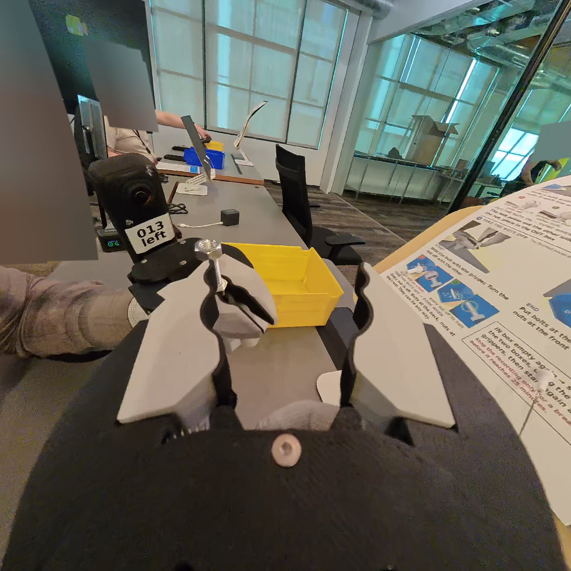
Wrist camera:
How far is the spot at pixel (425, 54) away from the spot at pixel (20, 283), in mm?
6357 mm

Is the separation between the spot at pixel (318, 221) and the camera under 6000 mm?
yes

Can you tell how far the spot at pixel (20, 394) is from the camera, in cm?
33.0 cm

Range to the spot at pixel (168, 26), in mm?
3539 mm

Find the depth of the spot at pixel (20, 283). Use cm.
32.7 cm

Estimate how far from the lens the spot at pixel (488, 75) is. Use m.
4.496 m

